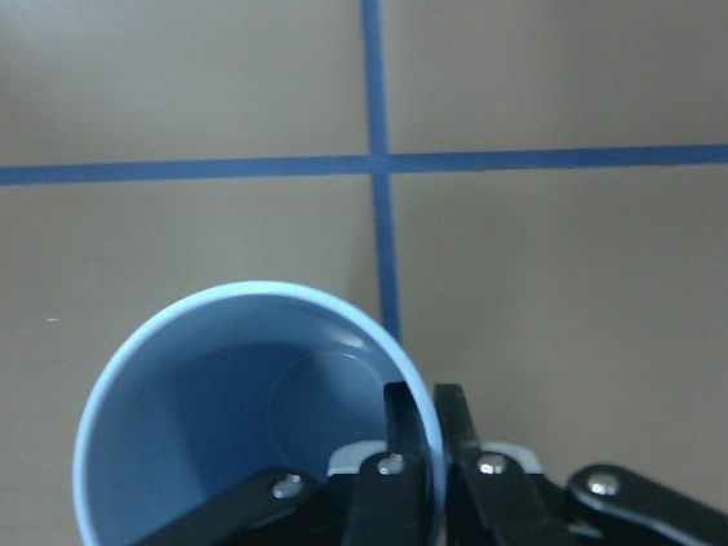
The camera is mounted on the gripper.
Depth reading at the cup seen at (218, 420)? Report lengths in centimetres. Use a full sentence. The distance from the camera to the cup seen at (218, 420) is 21.0 centimetres.
Depth reading at the spot at (65, 389)? Report lengths in centimetres. Use a full sentence. The z-distance from the camera to the spot at (65, 389) is 33.0 centimetres.
Need depth of the spot at (41, 493) from the camera. Report lengths in centimetres. Use a full sentence. The z-distance from the camera to the spot at (41, 493) is 33.3 centimetres.
Find which of the spot at (282, 349) and the spot at (418, 416) lies farther from the camera. Use a full sentence. In this photo, of the spot at (282, 349) and the spot at (418, 416), the more distant one is the spot at (282, 349).
